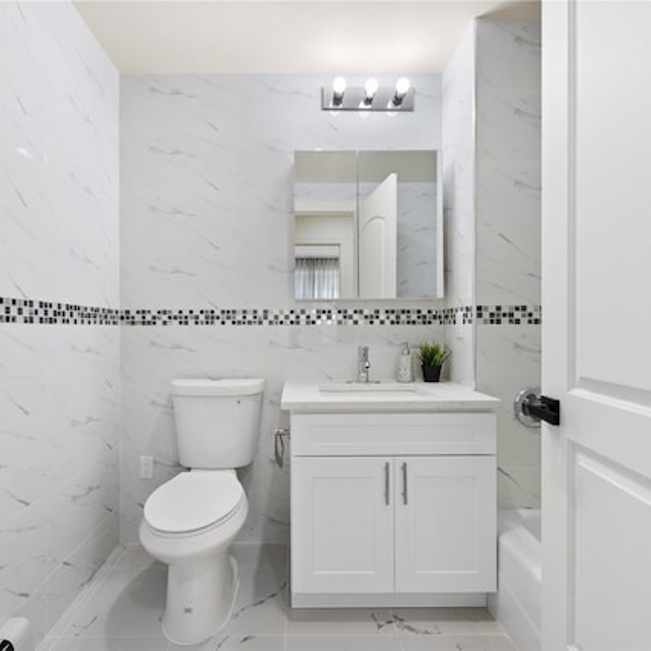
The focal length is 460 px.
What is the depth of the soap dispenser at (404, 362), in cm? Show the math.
Endpoints: (404, 342), (404, 382)
True size ~ 20.2 cm
Size in pixels = 382 - 342 = 40 px
Depth = focal length * true size / size in pixels = 460 * 20.2 / 40 = 232.3 cm
